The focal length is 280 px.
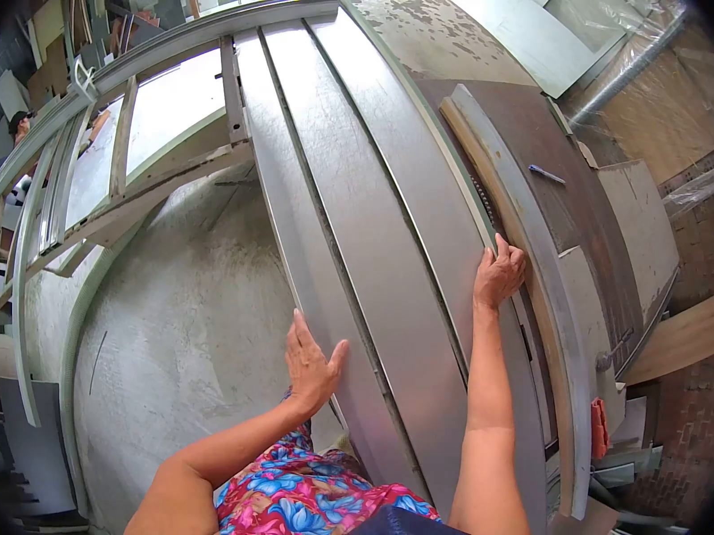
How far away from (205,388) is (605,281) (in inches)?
61.93

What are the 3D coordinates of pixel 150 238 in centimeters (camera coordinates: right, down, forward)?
(-106.7, -15.1, 113.3)

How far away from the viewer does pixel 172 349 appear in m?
1.049

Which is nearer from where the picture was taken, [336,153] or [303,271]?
[303,271]

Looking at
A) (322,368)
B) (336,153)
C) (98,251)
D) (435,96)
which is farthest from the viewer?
(98,251)

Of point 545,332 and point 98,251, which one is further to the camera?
point 98,251

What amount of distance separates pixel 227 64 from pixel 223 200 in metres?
0.836

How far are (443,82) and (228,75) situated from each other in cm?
54.2

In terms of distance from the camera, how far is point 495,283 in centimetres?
42.6

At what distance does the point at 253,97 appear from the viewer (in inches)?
19.69

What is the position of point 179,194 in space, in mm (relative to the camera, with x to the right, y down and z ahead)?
(-936, -387, 1206)

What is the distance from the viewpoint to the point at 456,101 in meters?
0.501

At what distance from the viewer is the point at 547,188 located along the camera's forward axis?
0.554 metres

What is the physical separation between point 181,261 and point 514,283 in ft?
4.449

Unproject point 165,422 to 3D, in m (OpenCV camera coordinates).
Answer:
(-0.913, 0.740, 0.926)

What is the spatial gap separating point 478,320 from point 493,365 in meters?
0.084

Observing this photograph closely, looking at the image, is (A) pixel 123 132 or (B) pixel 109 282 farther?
(B) pixel 109 282

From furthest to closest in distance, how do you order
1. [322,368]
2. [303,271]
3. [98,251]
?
[98,251], [303,271], [322,368]

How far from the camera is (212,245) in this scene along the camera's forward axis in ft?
3.986

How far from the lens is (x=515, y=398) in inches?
17.54

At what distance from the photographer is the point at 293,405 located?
13.80 inches

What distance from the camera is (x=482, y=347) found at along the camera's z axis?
1.295 feet

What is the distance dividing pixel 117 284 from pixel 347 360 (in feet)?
4.460
